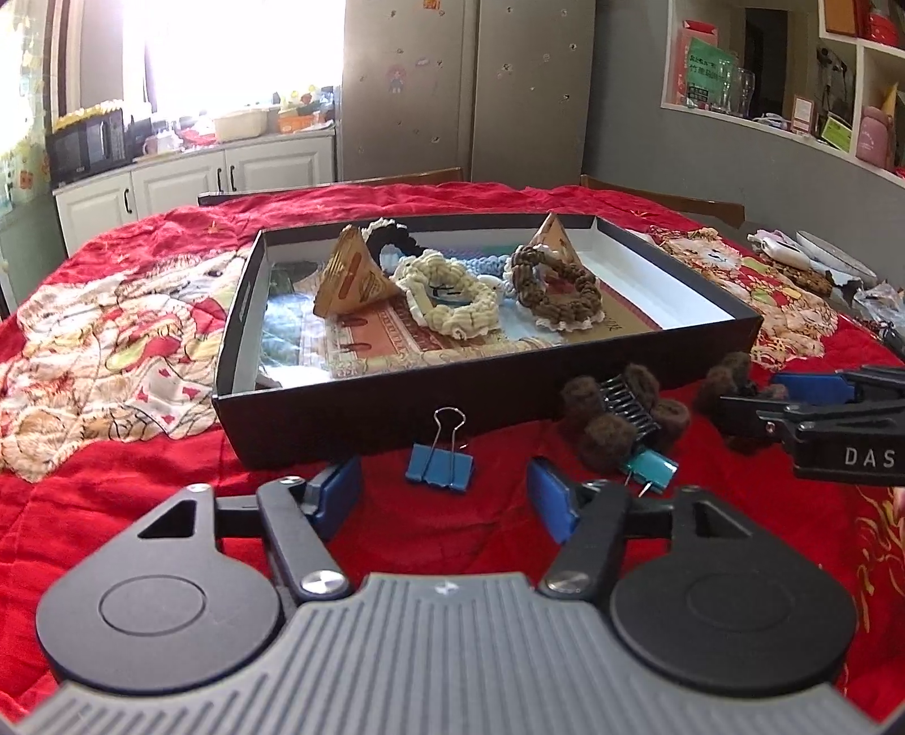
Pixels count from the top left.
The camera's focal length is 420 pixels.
[request] If the cream scrunchie at (x=425, y=271) tows the brown scrunchie at (x=582, y=307) behind it, which way is the pair heading in the image, left or right?
[reply] left
[request] If the camera focused exactly on the cream scrunchie at (x=425, y=271), would the blue binder clip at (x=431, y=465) be blurred because it lies behind the focus or in front of the focus?
[reply] in front of the focus
[request] First claim: the blue binder clip is nearer the camera than the brown scrunchie at (x=582, y=307). Second claim: the brown scrunchie at (x=582, y=307) is nearer the camera than the blue binder clip. Which is false, the second claim or the first claim?
[reply] the second claim
[request] Which side of the brown scrunchie at (x=582, y=307) is the cream scrunchie at (x=425, y=271) not on, right or left?
[reply] right
